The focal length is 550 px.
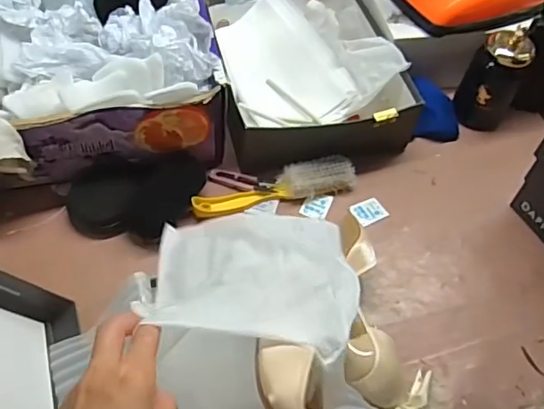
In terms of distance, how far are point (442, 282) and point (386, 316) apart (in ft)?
0.285

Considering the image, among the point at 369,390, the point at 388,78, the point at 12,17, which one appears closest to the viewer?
the point at 369,390

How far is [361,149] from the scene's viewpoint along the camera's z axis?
793 mm

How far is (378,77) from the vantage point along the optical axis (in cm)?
81.4

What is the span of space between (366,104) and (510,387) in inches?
16.51

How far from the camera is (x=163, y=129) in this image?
0.711 m

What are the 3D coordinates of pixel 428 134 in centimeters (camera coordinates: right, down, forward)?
(23.8, -11.2, 87.2)

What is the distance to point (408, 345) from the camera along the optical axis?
668mm

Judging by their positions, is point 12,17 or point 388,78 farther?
point 388,78

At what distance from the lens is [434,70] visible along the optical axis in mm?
893

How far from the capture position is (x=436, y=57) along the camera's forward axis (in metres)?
0.880

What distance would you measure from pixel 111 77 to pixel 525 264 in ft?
1.909

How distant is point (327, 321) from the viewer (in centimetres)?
42.8

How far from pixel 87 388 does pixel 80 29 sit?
558 mm

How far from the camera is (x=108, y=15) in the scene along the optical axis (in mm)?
726

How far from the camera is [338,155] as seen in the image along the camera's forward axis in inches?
31.15

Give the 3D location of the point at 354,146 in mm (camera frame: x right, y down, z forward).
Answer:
(113, -85, 787)

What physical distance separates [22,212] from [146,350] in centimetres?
45.2

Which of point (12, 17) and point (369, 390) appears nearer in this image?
point (369, 390)

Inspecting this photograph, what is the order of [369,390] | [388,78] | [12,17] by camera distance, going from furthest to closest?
[388,78]
[12,17]
[369,390]

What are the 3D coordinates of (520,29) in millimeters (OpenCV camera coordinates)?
(338, -244, 777)

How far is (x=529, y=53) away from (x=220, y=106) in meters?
0.435
